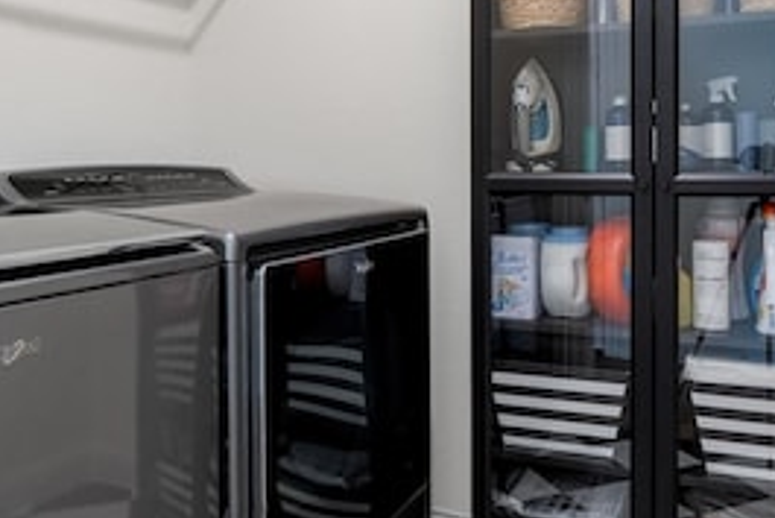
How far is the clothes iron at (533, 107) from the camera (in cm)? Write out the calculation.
Edge pixels: (536, 59), (535, 171)
True size across the line of sight ≈ 26.1 cm
Apparent size = √((536 - 535)² + (171 - 59)²) = 112 px
Focal length ≈ 780 px
Depth = focal length · true size / apparent size = 780 · 26.1 / 112 = 181.8 cm
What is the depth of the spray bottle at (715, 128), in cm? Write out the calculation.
Edge pixels: (718, 77), (717, 169)
True size across the line of sight ≈ 19.3 cm
Apparent size = √((718 - 717)² + (169 - 77)²) = 92 px
Depth = focal length · true size / apparent size = 780 · 19.3 / 92 = 163.6 cm
